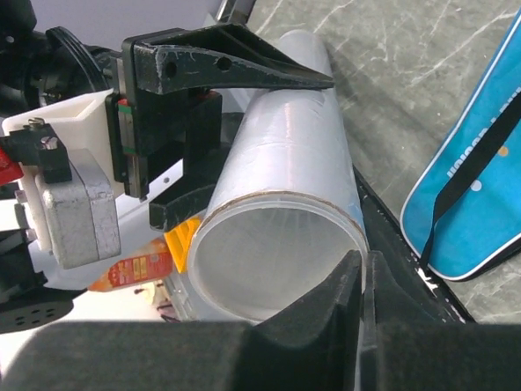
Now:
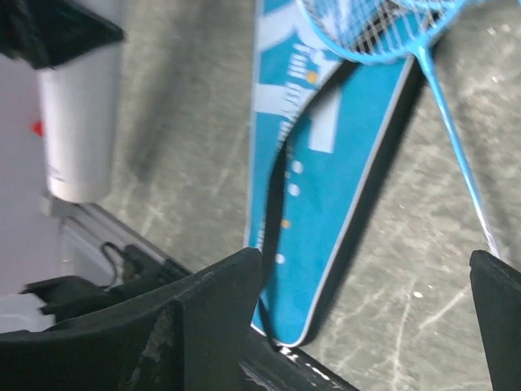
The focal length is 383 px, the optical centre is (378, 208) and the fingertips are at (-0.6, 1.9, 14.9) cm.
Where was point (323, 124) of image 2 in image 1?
out of view
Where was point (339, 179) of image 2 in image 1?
out of view
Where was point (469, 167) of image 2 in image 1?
out of view
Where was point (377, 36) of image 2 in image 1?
out of view
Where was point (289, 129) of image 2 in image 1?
out of view
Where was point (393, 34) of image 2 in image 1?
out of view
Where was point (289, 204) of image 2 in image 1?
[517, 131]
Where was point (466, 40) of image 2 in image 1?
out of view
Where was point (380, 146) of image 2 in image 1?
out of view
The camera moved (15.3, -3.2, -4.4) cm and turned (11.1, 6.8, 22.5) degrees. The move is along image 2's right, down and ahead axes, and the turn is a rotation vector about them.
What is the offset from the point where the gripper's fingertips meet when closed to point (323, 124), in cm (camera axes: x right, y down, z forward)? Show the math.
Match in image 1: out of view, so can't triangulate
Depth by eye ≈ 35.8 cm
Right of the camera = (x - centre x) * depth / focal length = (323 - 378) * 35.8 / 383 = -5.1 cm
Down from the camera = (y - centre y) * depth / focal length = (124 - 208) * 35.8 / 383 = -7.9 cm
From the fingertips = (right, down, depth) - fingertips = (-5.1, -7.9, 35.8) - (-0.6, 1.9, 14.9) = (-4.5, -9.8, 20.9) cm
Would the fingertips close on that exact spot? no
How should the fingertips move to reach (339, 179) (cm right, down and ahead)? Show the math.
Match in image 1: out of view, so can't triangulate
Depth by eye ≈ 35.6 cm
Right of the camera = (x - centre x) * depth / focal length = (339 - 378) * 35.6 / 383 = -3.6 cm
Down from the camera = (y - centre y) * depth / focal length = (179 - 208) * 35.6 / 383 = -2.7 cm
From the fingertips = (right, down, depth) - fingertips = (-3.6, -2.7, 35.6) - (-0.6, 1.9, 14.9) = (-3.0, -4.6, 20.7) cm
Would the fingertips close on that exact spot? no
